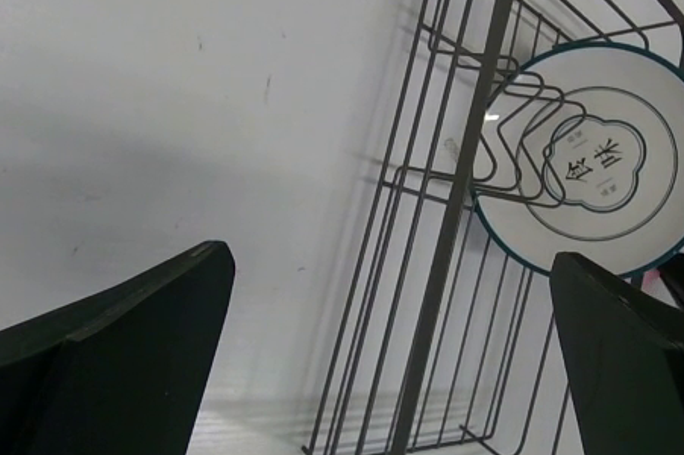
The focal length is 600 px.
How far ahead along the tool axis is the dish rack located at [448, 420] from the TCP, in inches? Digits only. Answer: 3.6
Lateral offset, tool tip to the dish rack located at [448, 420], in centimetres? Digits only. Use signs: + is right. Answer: 3.6
